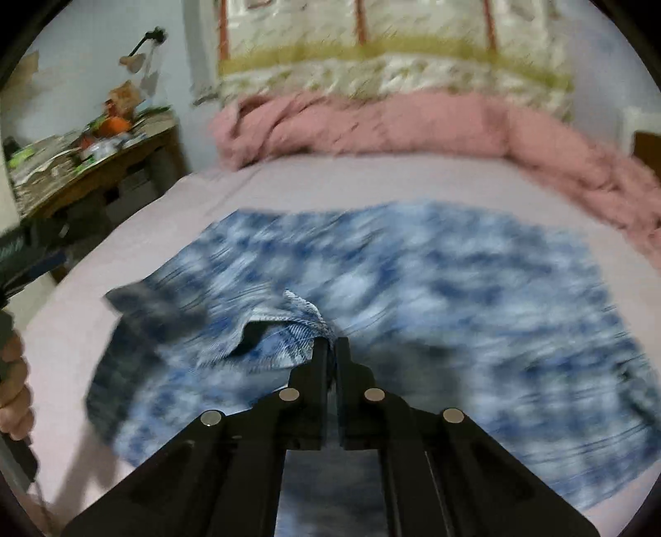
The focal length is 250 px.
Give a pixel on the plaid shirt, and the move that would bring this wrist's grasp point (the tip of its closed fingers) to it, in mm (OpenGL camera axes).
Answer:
(413, 310), offset (78, 7, -100)

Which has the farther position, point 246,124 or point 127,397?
point 246,124

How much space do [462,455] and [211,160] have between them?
1494mm

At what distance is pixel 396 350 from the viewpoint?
0.655 feet

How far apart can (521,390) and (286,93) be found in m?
1.11

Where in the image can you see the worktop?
(95, 165)

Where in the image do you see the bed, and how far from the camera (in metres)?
(288, 186), 0.522 metres

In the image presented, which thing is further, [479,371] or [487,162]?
[487,162]

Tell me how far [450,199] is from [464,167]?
237 millimetres

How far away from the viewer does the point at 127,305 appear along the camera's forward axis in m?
0.20

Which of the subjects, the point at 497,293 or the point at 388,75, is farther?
the point at 388,75

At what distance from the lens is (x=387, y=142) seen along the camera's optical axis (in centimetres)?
61.5

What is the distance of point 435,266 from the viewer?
0.26 m

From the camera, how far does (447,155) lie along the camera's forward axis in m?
0.61

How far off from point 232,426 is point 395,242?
251mm

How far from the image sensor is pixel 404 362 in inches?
7.48

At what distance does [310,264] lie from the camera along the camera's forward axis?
0.950ft

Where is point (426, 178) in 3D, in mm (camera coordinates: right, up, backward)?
(206, 214, -483)

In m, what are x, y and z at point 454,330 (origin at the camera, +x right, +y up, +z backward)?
(0.113, -0.047, -0.207)

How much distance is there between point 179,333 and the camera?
210 millimetres
